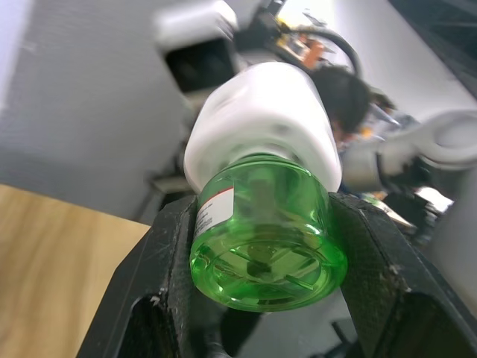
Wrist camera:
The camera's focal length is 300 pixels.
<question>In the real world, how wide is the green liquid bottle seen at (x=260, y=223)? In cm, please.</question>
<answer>4.0</answer>
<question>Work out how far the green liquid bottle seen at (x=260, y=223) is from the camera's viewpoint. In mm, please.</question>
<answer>70</answer>
